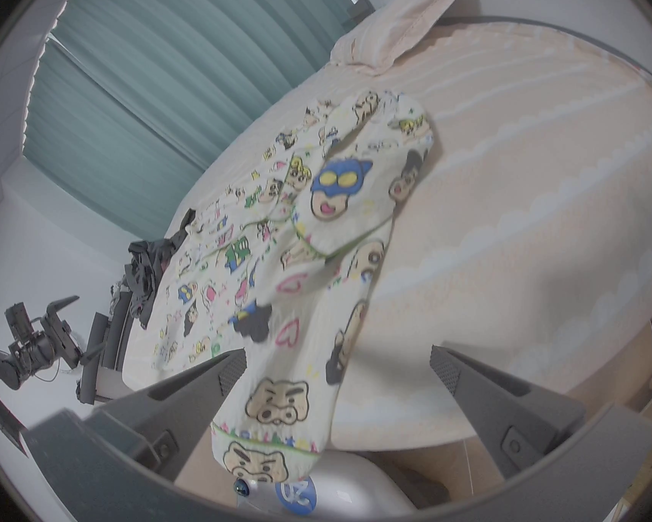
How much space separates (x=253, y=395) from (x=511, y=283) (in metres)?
0.190

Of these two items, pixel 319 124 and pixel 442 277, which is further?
pixel 319 124

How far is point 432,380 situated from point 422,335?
1.02 inches

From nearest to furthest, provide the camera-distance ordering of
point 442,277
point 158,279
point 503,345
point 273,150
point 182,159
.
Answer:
point 503,345 → point 442,277 → point 273,150 → point 158,279 → point 182,159

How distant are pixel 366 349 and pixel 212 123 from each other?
1.876 meters

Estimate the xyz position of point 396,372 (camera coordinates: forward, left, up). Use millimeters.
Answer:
(101, -40, -64)

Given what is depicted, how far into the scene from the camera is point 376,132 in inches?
7.10

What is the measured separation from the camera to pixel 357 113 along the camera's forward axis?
208mm

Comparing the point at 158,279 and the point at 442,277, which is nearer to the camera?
the point at 442,277

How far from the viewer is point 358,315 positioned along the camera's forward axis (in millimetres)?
125

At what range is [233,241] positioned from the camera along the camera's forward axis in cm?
27.7

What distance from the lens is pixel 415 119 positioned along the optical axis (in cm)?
15.6

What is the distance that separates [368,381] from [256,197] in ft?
1.050

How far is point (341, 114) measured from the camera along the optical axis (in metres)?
0.228

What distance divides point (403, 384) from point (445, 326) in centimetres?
4.1

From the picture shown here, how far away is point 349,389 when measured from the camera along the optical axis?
0.110m

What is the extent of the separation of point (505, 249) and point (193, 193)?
4.661 ft

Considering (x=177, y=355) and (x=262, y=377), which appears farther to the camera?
(x=177, y=355)

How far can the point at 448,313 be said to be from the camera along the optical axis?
0.324ft

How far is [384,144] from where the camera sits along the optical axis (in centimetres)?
16.5

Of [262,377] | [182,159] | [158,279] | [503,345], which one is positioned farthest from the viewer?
[182,159]

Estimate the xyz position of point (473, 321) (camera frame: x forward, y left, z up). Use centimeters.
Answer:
(8.9, -8.0, -3.4)

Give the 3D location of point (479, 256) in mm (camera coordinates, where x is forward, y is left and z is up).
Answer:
(100, -92, 2)
